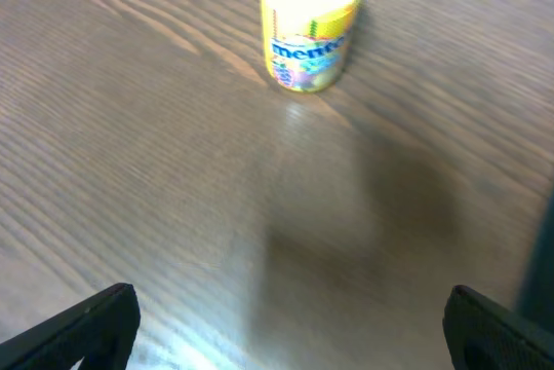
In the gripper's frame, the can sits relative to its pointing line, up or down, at 7 cm up.
